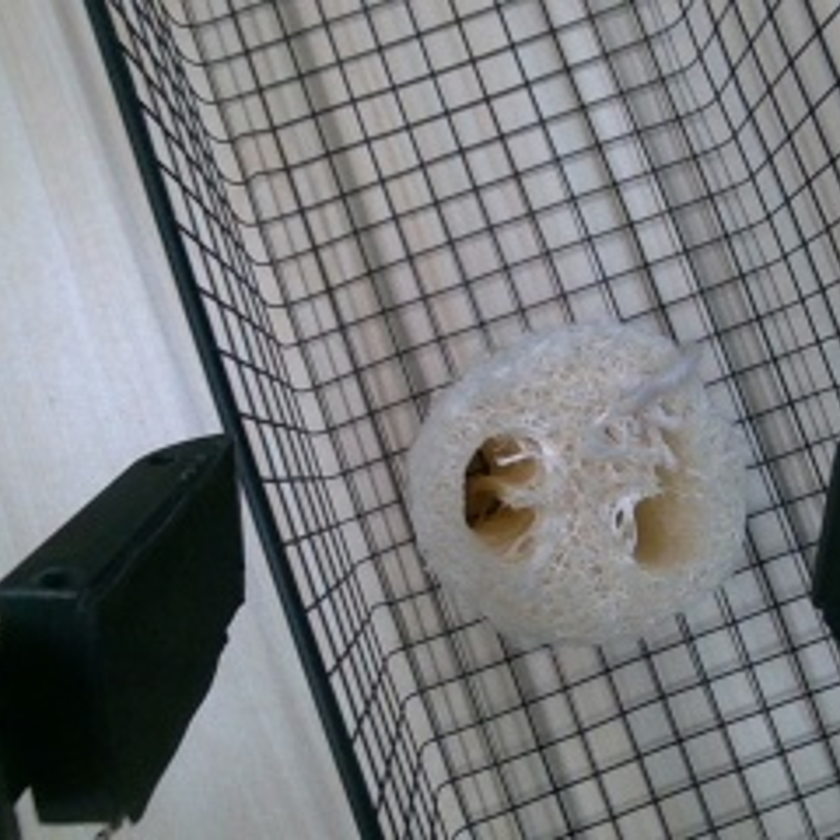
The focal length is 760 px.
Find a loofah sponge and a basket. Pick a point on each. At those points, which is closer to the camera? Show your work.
Loofah sponge: at (575, 456), depth ≈ 14.0 cm
Basket: at (446, 176), depth ≈ 22.8 cm
Compare the depths: 14.0 < 22.8
Closer to the camera: loofah sponge
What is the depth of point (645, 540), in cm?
14.7
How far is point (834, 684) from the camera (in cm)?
21.7
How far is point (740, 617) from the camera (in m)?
0.22
